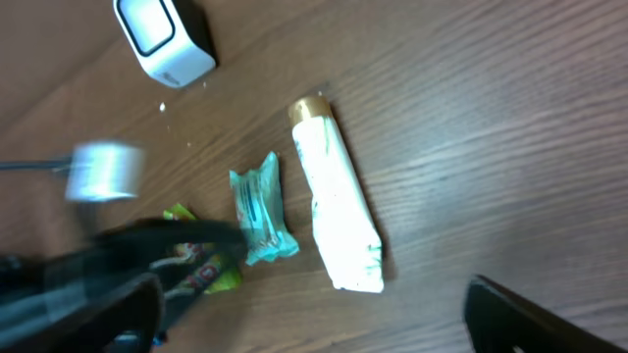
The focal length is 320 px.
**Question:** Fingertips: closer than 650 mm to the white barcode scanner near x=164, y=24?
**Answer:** yep

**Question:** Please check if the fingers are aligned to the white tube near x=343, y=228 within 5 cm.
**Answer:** nope

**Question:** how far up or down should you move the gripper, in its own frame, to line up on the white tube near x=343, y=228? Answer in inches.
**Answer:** down by 4.4 in

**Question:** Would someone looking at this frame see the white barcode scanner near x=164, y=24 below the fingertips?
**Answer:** nope

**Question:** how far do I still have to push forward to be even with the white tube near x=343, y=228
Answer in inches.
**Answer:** 7.8 in

